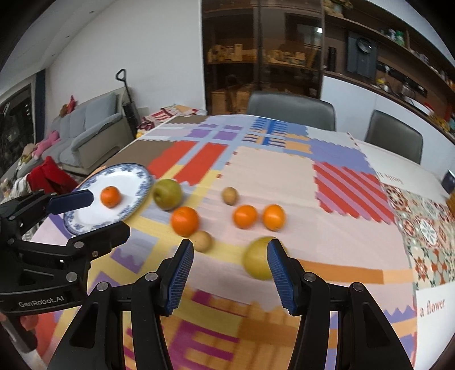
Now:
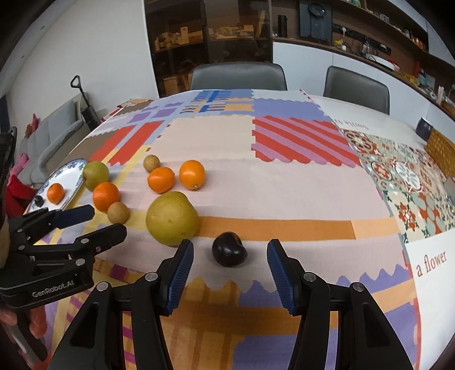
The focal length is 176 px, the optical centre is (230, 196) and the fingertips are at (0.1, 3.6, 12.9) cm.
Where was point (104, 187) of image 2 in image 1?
[187, 212]
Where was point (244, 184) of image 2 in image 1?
[313, 231]
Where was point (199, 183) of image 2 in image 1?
[280, 226]
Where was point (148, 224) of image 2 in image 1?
[244, 260]
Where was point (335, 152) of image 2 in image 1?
[377, 208]
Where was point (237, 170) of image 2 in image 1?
[307, 218]
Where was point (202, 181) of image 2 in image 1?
[282, 224]
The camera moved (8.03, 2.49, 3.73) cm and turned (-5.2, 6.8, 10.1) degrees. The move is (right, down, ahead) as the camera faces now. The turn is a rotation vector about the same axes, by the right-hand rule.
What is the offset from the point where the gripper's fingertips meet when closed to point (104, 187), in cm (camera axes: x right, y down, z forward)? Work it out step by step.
In image 1: (187, 212)
Lens distortion: too large to triangulate
Depth by eye ~ 17.8 cm
Right of the camera ~ -15.6 cm
Down from the camera ~ -1.0 cm
Offset = (right, down, depth) - fingertips = (-15.6, -1.0, 17.8) - (0.1, 3.6, 12.9) = (-15.7, -4.6, 4.9) cm
Would the fingertips close on that exact spot? no
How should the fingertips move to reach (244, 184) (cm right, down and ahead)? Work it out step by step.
In image 1: (313, 231)
Lens distortion: too large to triangulate
Depth by eye ~ 21.2 cm
Right of the camera = (x - centre x) * depth / focal length = (244 - 230) * 21.2 / 176 = 1.7 cm
Down from the camera = (y - centre y) * depth / focal length = (184 - 196) * 21.2 / 176 = -1.4 cm
Offset = (right, down, depth) - fingertips = (1.7, -1.4, 21.2) - (0.1, 3.6, 12.9) = (1.6, -5.0, 8.3) cm
Would the fingertips close on that exact spot? no
